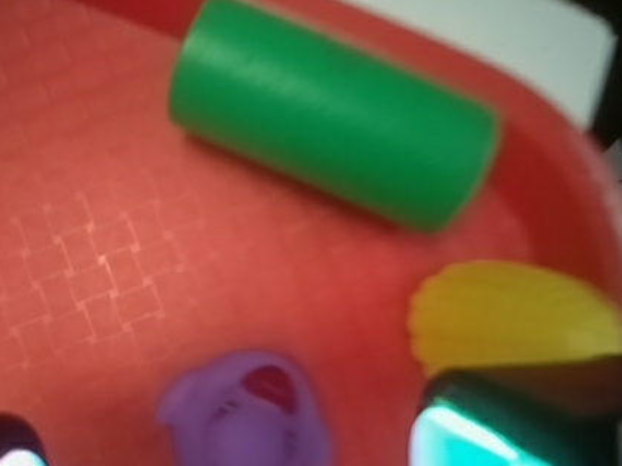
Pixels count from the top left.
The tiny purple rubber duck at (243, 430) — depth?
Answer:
It's 3.4 inches away.
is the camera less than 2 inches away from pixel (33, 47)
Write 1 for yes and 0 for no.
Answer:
0
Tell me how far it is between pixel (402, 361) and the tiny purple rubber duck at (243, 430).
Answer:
They're about 1.7 inches apart.
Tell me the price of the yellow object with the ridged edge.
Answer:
I can't tell its price from the photo.
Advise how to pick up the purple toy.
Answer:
Grip it gently around its sides from above, so that it isn't squashed or knocked over.
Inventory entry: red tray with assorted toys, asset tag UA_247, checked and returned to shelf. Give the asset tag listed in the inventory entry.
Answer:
UA_247
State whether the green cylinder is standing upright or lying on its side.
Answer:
The green cylinder is lying on its side.
